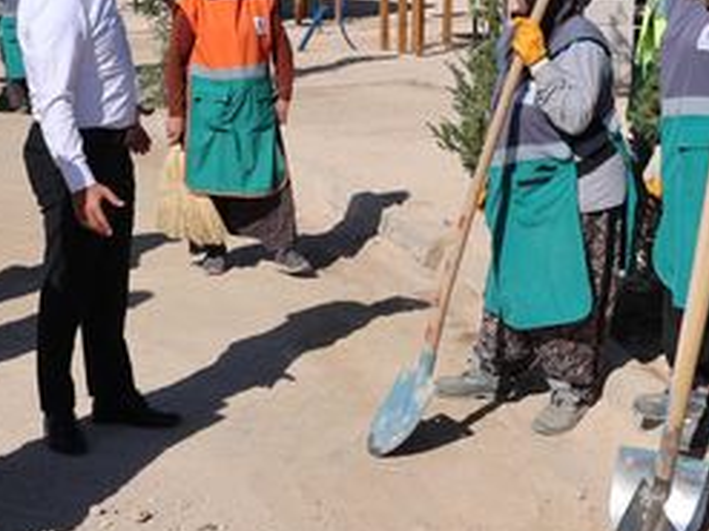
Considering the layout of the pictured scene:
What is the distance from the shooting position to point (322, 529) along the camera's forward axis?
159 inches

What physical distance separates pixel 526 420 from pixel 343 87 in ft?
30.0

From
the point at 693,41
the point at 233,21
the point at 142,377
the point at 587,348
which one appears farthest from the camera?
the point at 233,21

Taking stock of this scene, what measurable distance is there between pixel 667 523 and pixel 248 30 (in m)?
3.90

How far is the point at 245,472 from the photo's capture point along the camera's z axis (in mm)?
4489

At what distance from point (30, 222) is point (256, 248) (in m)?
1.48

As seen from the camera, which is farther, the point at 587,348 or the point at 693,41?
the point at 587,348

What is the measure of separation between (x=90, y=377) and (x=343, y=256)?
2.85 metres

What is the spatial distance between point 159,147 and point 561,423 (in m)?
6.48

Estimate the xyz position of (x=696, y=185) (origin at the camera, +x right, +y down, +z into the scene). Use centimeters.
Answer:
(98, -23, 386)

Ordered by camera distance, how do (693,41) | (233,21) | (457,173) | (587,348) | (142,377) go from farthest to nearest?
(457,173) → (233,21) → (142,377) → (587,348) → (693,41)

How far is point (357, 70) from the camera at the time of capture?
1516cm

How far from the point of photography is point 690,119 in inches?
151

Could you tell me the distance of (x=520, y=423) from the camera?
4793 millimetres

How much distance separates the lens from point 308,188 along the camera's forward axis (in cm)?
878

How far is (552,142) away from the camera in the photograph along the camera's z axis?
4353mm

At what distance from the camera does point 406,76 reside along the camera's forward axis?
14.6 m

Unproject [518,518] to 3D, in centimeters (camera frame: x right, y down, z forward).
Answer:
(49, 75, 407)

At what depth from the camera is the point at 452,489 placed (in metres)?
4.28

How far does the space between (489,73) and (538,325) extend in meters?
2.57

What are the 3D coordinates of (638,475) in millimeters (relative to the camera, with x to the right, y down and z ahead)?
(780, 577, 3723)

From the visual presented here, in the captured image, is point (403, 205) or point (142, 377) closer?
point (142, 377)

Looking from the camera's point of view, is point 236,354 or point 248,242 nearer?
point 236,354
